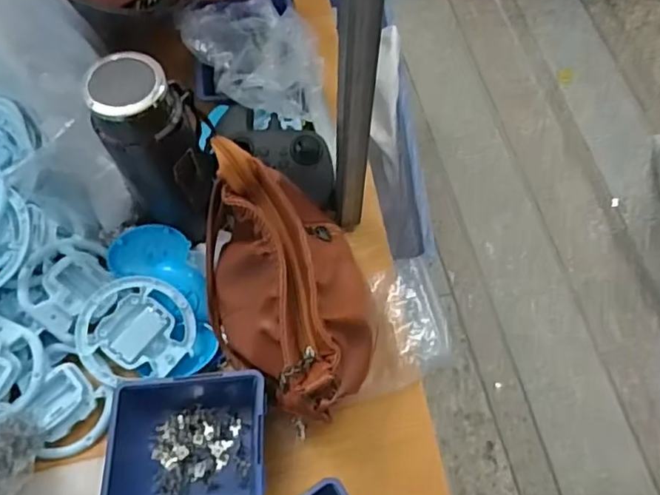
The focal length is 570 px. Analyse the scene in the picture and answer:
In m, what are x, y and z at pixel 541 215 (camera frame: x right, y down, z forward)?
(0.529, -0.080, 1.396)

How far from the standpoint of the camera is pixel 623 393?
46.70 inches

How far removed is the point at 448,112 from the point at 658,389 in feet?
2.730

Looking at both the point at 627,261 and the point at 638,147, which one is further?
the point at 638,147

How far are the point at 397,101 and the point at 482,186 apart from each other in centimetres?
44.0

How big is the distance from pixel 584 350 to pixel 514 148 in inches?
21.57

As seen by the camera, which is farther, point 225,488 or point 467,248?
point 467,248

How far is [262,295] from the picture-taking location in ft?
1.602

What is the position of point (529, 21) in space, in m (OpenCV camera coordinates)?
(0.578, -0.656, 1.629)

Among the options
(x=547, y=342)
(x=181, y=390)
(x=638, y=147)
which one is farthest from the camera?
(x=638, y=147)

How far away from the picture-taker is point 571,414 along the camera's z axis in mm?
1186

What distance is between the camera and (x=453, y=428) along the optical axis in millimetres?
1206

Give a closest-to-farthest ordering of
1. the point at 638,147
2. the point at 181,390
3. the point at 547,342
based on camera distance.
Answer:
the point at 181,390
the point at 547,342
the point at 638,147

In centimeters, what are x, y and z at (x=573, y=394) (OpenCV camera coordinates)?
(52.8, 32.0, 120.1)

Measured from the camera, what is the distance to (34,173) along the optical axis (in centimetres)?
57.2

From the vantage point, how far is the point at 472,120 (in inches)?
58.42

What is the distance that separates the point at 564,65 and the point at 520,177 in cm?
39.9

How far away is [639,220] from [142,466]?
125.4 centimetres

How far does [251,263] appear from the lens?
0.497m

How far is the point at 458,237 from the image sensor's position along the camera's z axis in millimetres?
1374

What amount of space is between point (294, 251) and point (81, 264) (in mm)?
228

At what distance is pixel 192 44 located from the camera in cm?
65.4

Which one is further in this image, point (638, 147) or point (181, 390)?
point (638, 147)
